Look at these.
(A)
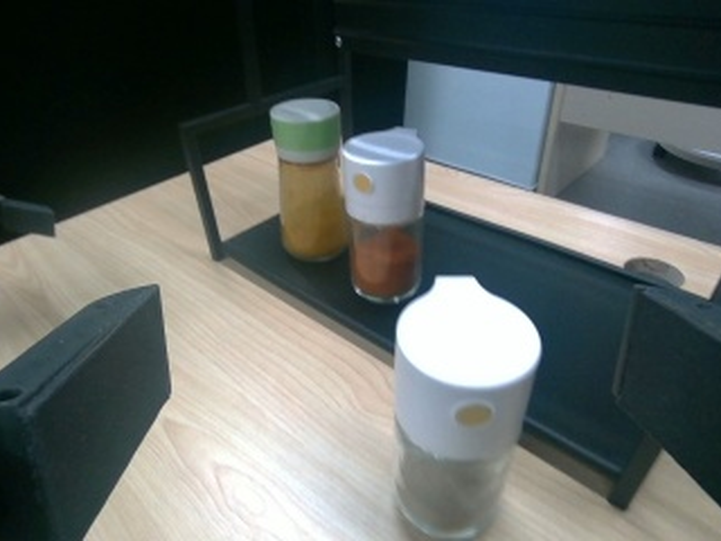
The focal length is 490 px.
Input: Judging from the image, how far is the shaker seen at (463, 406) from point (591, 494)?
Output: 153 millimeters
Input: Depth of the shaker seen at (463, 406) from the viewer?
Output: 194 millimeters
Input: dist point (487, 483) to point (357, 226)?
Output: 201 millimeters
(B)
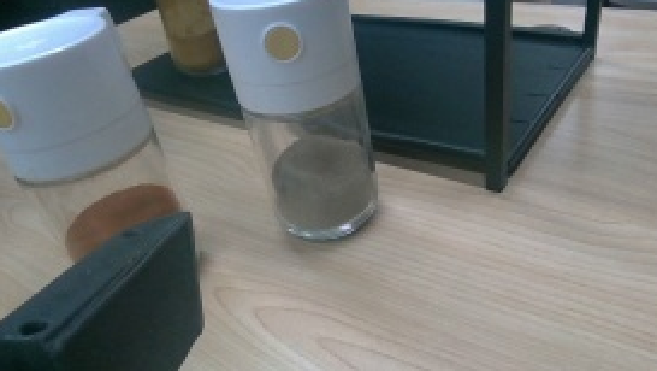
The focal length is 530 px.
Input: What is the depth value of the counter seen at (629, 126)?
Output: 345 millimeters
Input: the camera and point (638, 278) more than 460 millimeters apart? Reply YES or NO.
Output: NO
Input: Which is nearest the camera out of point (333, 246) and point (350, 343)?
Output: point (350, 343)
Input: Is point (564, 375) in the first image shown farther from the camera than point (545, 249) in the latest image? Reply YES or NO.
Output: YES
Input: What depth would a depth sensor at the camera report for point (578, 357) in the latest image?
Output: 206 millimeters
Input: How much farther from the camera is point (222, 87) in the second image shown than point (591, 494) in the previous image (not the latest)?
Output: 193 millimeters
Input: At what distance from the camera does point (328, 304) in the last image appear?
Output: 253 millimeters
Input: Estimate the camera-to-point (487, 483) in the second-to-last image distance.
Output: 234 millimeters
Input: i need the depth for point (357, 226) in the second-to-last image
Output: 370 millimeters
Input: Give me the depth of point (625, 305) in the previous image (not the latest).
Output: 408 millimeters
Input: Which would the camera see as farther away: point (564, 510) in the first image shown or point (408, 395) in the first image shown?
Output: point (564, 510) in the first image shown
